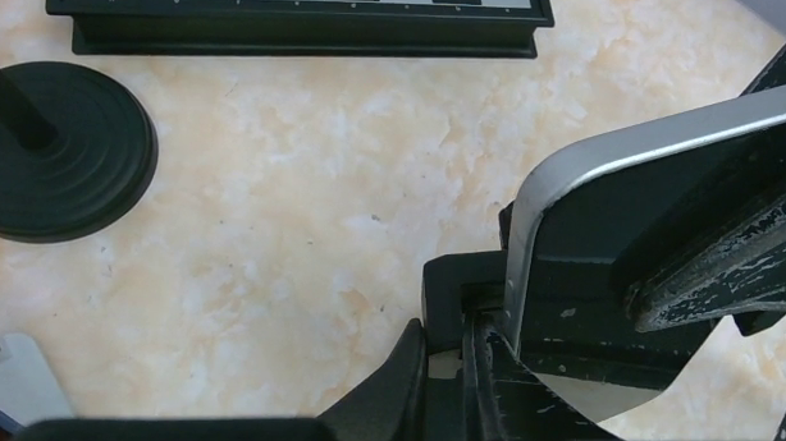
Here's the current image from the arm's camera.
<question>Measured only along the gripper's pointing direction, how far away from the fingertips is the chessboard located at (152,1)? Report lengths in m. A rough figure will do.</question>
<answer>0.25 meters</answer>
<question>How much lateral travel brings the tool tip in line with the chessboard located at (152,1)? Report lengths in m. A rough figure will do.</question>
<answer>left: 0.18 meters</answer>
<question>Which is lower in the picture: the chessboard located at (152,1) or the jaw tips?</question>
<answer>the jaw tips</answer>
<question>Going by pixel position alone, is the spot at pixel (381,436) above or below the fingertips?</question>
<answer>below</answer>
